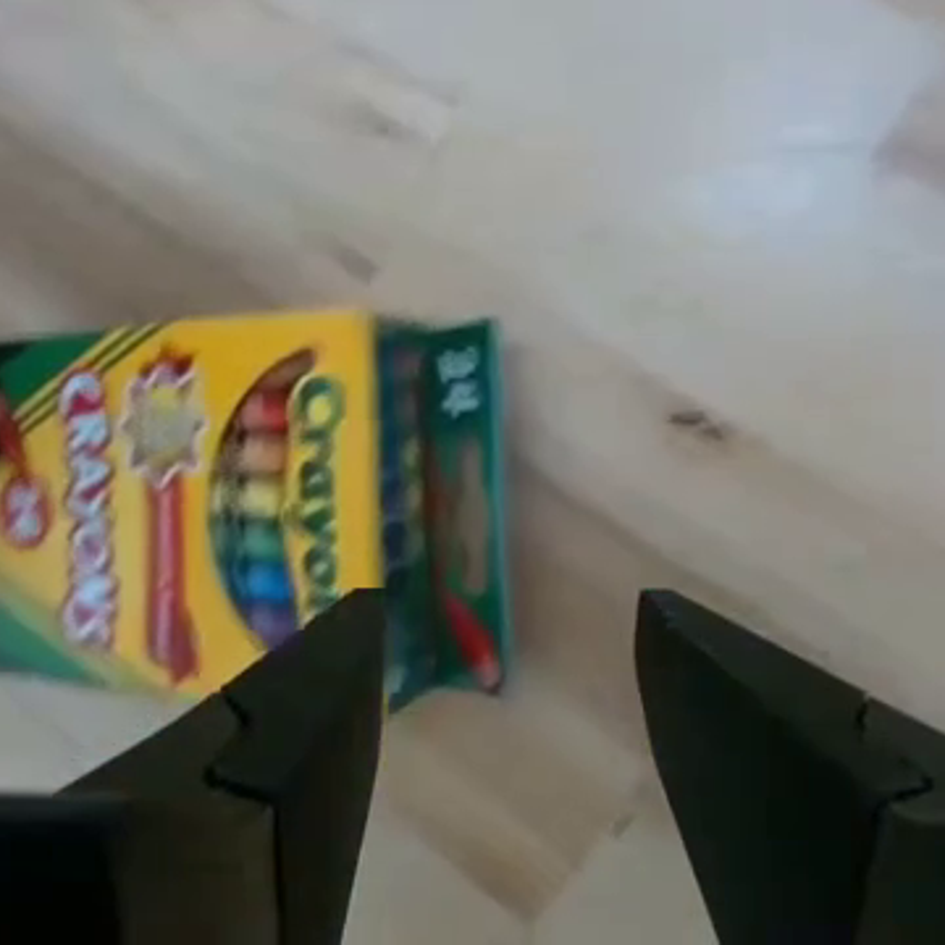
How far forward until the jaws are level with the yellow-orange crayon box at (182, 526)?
Around 52 millimeters
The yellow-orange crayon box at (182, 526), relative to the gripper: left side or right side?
Left
